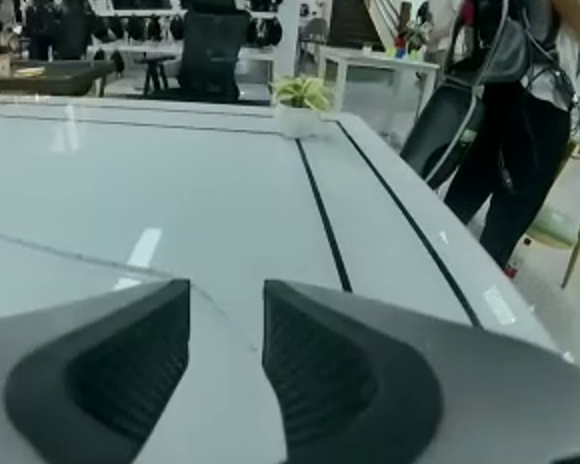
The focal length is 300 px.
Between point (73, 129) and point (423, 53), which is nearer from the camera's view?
point (73, 129)

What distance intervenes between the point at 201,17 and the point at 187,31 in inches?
5.79

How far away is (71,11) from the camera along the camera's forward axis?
1425 millimetres

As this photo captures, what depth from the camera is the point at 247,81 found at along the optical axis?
3.468m

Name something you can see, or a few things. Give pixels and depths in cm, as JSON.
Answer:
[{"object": "thin white tape", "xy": [147, 249], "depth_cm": 19.6}]

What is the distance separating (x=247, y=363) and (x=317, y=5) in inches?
229.60

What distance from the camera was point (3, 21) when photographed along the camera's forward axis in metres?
2.816

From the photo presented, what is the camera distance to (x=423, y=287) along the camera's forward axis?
0.209m

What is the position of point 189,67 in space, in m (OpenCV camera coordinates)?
(-0.669, -1.105, 1.759)

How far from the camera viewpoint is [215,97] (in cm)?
183.5

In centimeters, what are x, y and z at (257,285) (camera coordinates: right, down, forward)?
(-2.0, 3.3, 19.4)

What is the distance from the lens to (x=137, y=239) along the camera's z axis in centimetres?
20.2

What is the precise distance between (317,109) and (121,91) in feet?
11.201

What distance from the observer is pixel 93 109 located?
38.5 centimetres

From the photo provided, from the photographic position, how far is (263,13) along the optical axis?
7.997 ft

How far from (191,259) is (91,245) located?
0.238 ft

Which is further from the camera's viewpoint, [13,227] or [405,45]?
[405,45]

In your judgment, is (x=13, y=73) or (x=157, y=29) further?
(x=157, y=29)
